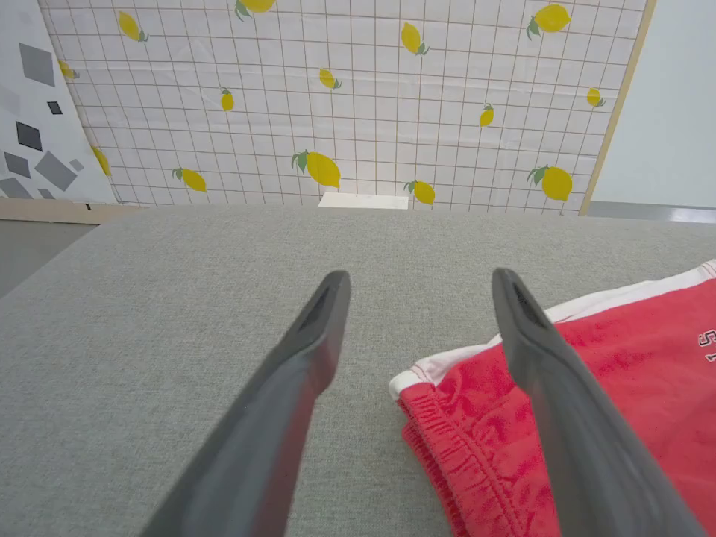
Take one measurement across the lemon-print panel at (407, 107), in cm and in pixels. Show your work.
Real size ≈ 125.0 cm
Edges: (77, 107), (620, 107)
Size in pixels = 620 - 77 = 543 px
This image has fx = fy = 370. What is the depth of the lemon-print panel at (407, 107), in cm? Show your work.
Distance = focal length · real size / size in pixels = 370 · 125.0 / 543 = 85.2 cm
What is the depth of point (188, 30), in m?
0.739
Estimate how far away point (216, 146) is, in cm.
88.1
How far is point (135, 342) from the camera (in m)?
0.247
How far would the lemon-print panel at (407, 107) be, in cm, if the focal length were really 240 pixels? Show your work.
Distance = focal length · real size / size in pixels = 240 · 125.0 / 543 = 55.2 cm
